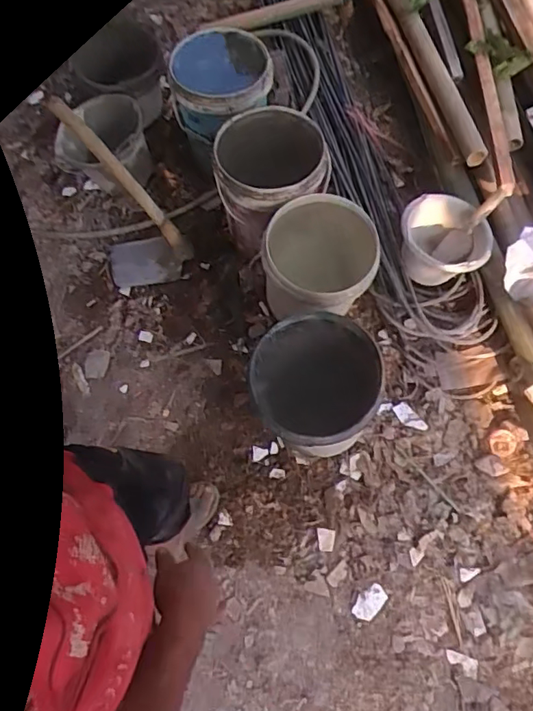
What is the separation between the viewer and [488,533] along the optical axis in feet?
4.602

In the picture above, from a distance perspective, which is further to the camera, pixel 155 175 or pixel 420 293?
pixel 155 175

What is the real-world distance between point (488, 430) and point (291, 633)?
2.432 feet

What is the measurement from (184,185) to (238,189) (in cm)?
50.5

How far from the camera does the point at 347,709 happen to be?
129.5cm

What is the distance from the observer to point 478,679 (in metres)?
1.291

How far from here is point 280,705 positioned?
1299mm

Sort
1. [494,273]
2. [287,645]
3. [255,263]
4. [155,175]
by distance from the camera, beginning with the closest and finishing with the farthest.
[287,645] → [494,273] → [255,263] → [155,175]

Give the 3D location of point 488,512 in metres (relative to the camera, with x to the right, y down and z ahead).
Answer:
(0.574, 0.406, 1.422)

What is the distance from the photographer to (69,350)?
172.5 centimetres

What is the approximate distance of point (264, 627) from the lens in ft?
4.547

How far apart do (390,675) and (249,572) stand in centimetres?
41.3

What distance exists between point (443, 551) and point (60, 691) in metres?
1.204

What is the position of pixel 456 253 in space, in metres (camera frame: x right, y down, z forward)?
(0.566, -0.303, 1.639)

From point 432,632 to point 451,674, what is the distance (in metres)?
0.095

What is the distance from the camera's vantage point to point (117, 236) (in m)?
1.882

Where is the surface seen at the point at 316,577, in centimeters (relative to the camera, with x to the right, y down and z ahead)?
(13.0, 57.2, 142.1)

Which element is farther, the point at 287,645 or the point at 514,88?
the point at 514,88

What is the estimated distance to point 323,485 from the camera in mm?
1504

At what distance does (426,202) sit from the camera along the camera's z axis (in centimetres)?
160.6

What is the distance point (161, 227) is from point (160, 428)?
634mm

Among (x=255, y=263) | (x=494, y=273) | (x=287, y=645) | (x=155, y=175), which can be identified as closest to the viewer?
(x=287, y=645)

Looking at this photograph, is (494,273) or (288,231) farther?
(288,231)
